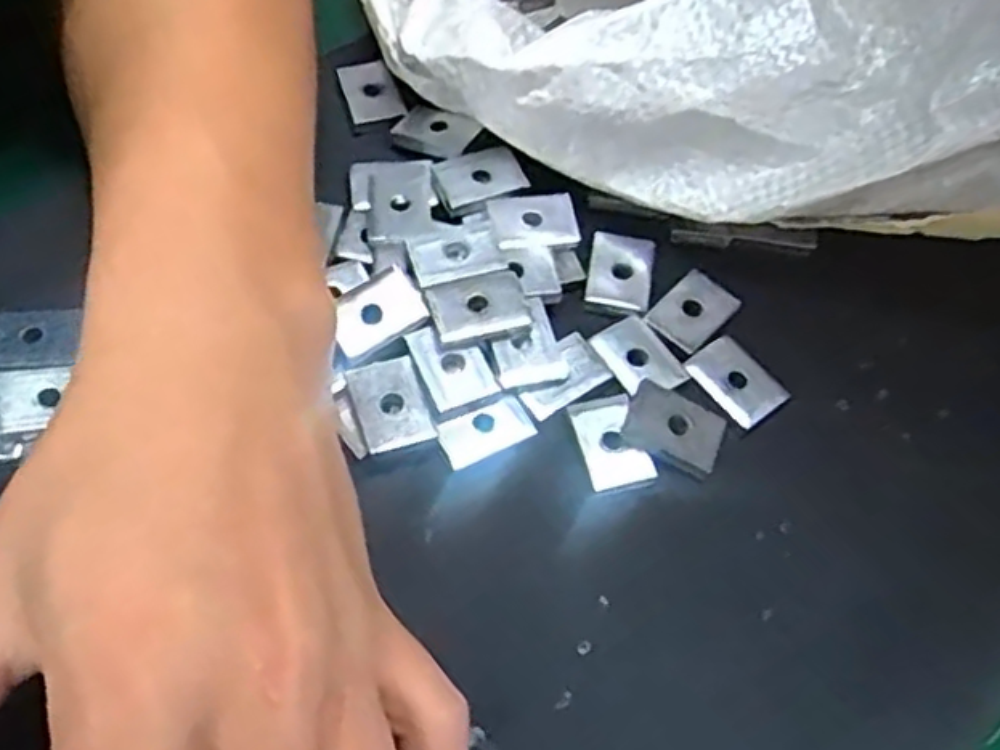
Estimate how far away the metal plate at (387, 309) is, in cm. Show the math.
Edge pixels: (335, 341), (420, 291)
Physical size ≈ 2.9 cm
Size in the image = √((420 − 335)² + (341 − 291)²) = 99 px
Focal length ≈ 900 px
Depth = focal length × physical size / size in the image = 900 × 2.9 / 99 = 26.4 cm
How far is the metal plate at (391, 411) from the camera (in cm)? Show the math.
Edge pixels: (373, 362), (401, 448)
Physical size ≈ 2.5 cm
Size in the image = √((401 − 373)² + (448 − 362)²) = 90 px
Depth = focal length × physical size / size in the image = 900 × 2.5 / 90 = 25.0 cm
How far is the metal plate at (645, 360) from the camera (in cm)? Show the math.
Edge pixels: (621, 319), (674, 388)
Physical size ≈ 2.6 cm
Size in the image = √((674 − 621)² + (388 − 319)²) = 87 px
Depth = focal length × physical size / size in the image = 900 × 2.6 / 87 = 26.9 cm
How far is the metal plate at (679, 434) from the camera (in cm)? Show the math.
Edge pixels: (627, 409), (720, 447)
Physical size ≈ 2.9 cm
Size in the image = √((720 − 627)² + (447 − 409)²) = 100 px
Depth = focal length × physical size / size in the image = 900 × 2.9 / 100 = 26.1 cm
